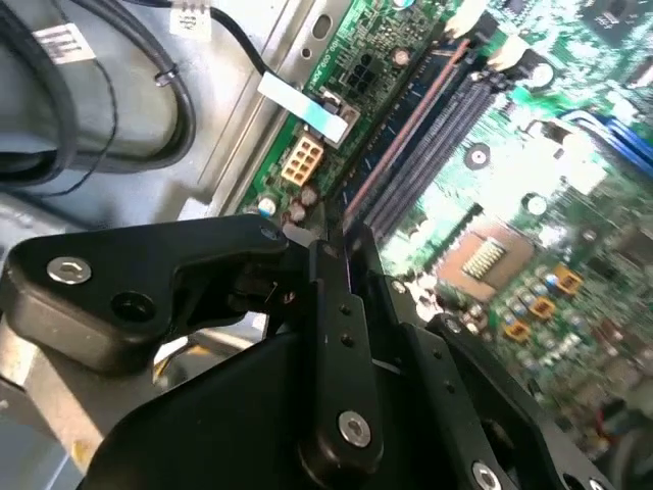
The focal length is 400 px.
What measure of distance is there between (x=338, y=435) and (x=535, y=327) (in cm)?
20.3

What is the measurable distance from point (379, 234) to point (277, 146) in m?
0.061

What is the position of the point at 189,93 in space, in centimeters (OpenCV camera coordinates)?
(-5.7, -6.4, 16.9)

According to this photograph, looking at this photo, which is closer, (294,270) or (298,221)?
(294,270)

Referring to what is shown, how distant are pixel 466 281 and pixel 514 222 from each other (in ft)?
0.124

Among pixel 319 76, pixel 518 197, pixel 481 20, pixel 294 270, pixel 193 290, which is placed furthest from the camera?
pixel 518 197

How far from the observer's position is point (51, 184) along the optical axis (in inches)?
7.38

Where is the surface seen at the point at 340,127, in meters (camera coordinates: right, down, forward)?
(0.005, -0.043, 0.149)

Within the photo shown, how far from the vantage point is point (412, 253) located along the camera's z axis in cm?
20.0

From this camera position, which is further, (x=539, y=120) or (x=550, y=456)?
(x=539, y=120)

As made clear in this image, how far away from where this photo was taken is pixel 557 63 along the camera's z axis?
0.531ft

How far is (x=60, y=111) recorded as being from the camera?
147 mm

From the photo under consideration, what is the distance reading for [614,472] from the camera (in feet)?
0.637

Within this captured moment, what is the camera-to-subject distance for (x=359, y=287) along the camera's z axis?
12.6cm

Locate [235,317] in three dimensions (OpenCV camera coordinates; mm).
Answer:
(-24, 19, 105)

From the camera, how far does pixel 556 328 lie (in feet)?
0.747

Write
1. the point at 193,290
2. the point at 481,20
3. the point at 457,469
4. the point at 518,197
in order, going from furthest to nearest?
the point at 518,197
the point at 481,20
the point at 193,290
the point at 457,469

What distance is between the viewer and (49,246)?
7.0cm

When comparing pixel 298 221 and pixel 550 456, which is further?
pixel 298 221

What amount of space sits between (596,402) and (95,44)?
1.070 ft

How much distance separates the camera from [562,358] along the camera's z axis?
0.239 m

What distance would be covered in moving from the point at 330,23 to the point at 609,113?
0.411 feet

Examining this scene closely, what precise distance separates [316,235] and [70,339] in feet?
0.297
